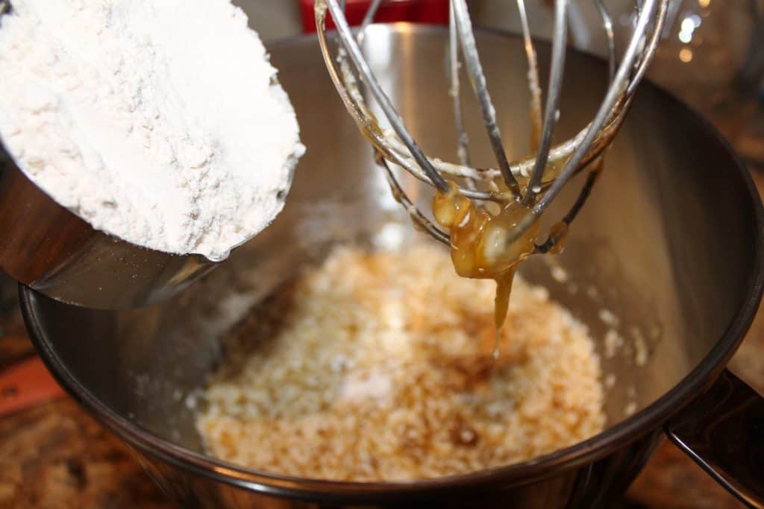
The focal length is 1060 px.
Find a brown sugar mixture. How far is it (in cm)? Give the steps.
Pixel: (399, 375)
Edge pixels: (210, 384), (597, 366)
Size in the image = √((597 − 210)² + (384 − 366)²) = 387 px
Physical size ≈ 15.1 cm
Depth = focal length × physical size ÷ size in the image = 1060 × 15.1 ÷ 387 = 41.4 cm
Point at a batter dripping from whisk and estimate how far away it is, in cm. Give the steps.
Pixel: (486, 244)
Edge pixels: (452, 182), (498, 352)
Size in the image = √((498 − 452)² + (352 − 182)²) = 176 px
Physical size ≈ 4.9 cm
Depth = focal length × physical size ÷ size in the image = 1060 × 4.9 ÷ 176 = 29.5 cm
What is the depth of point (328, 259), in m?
0.47
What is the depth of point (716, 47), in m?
0.46
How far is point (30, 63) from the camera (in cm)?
28.1
